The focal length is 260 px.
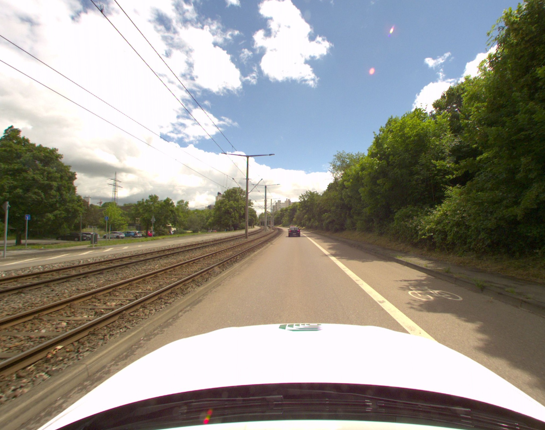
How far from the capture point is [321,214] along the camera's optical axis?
182 feet

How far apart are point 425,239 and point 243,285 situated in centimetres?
948

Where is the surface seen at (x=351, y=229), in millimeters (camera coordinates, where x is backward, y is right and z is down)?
(-30031, 9490, 1639)

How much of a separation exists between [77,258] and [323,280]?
13.2 meters

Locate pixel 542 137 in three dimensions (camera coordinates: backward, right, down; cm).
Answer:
(-579, 659, -187)

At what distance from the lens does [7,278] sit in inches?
324

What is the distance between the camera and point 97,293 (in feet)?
21.2

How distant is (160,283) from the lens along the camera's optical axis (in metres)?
7.62

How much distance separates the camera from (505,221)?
7.19 meters

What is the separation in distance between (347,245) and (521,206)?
14.1m

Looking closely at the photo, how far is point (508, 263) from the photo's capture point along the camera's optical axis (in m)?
6.81

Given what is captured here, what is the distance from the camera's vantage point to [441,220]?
33.9 feet

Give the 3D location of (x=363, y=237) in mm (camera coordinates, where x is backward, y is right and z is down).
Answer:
(-22836, 8337, 2043)

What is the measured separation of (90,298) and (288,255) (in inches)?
357

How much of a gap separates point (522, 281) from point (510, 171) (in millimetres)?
3091

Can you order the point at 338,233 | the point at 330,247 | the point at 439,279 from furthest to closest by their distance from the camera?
the point at 338,233 > the point at 330,247 > the point at 439,279

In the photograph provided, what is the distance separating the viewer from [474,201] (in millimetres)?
6589

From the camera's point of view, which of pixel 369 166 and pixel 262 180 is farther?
pixel 262 180

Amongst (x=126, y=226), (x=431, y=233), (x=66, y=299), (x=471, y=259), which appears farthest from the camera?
(x=126, y=226)

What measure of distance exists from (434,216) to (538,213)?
4.67 metres

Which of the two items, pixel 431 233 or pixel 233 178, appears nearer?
pixel 431 233

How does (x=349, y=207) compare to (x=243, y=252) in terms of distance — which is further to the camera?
(x=349, y=207)

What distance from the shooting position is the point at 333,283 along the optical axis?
6753 millimetres
